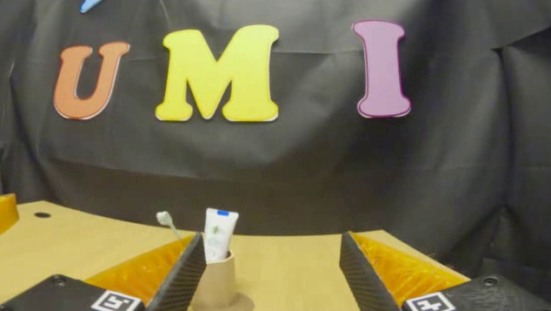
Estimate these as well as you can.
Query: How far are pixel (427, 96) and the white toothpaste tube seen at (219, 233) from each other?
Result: Estimated: 25.3 in.
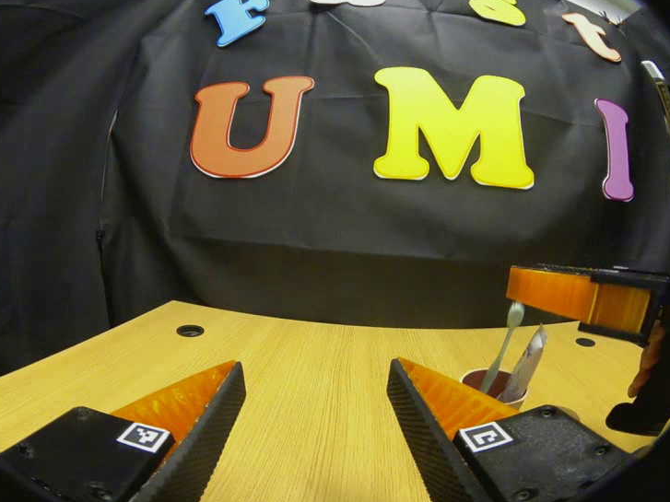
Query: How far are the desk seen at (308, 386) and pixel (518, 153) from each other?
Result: Estimated: 24.1 in.
